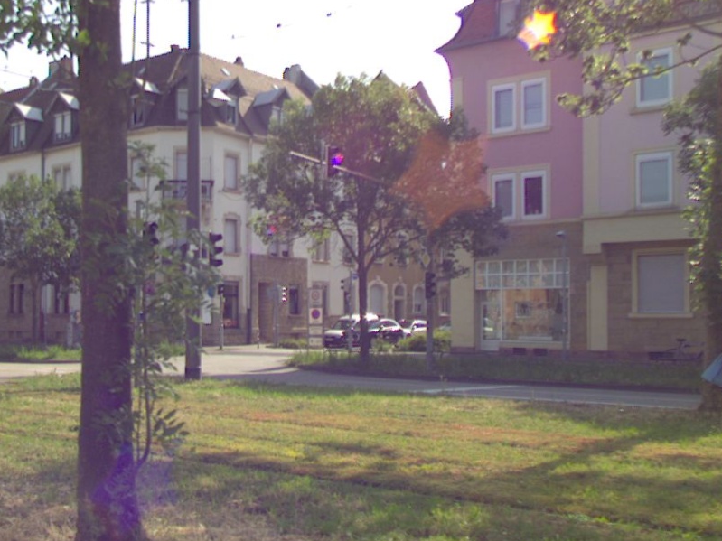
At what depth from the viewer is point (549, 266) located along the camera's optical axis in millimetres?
36907

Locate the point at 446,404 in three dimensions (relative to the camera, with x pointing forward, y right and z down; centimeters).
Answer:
(1546, 136, 216)

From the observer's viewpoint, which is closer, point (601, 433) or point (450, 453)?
point (450, 453)

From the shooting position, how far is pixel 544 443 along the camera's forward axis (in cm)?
1025

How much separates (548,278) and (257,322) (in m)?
21.0

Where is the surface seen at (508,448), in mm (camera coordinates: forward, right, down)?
(9620, 1453, 1769)

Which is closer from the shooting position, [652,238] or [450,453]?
[450,453]

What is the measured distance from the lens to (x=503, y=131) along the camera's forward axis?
37665mm

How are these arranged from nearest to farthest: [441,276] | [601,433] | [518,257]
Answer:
[601,433], [518,257], [441,276]

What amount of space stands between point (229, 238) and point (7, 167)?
1653 centimetres

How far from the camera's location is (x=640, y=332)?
3435cm

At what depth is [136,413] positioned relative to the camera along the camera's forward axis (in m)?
13.2

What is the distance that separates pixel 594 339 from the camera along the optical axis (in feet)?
115

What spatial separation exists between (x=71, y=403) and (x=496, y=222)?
768 inches

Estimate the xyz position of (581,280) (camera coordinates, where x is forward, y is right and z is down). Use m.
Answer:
(35.78, 7.96, 0.40)

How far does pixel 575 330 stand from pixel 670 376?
853cm

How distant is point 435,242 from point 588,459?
61240 millimetres

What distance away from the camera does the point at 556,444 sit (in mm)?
10141

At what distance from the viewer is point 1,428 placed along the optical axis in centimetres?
1084

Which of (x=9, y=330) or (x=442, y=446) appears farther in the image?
(x=9, y=330)

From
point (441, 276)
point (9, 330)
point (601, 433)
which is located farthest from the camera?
point (441, 276)

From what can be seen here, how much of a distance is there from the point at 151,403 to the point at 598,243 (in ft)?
75.3

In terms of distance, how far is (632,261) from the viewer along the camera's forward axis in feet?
113
